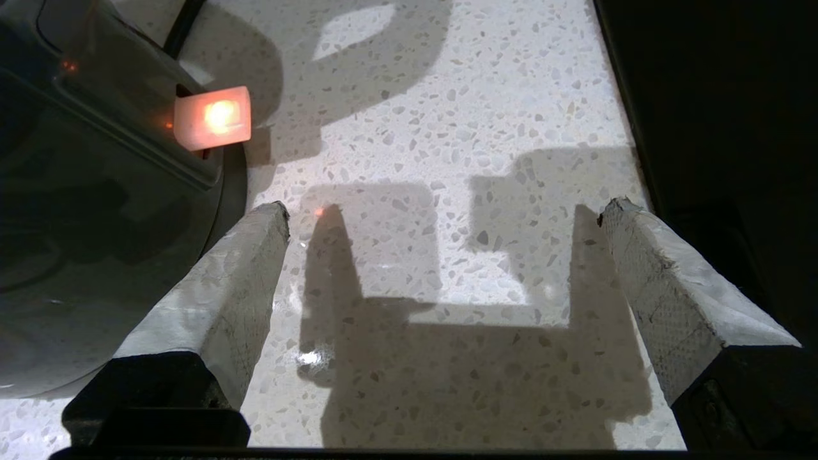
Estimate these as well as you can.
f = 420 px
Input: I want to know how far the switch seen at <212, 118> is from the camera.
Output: 12.3 centimetres.
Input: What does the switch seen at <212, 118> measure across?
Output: 2.3 centimetres.
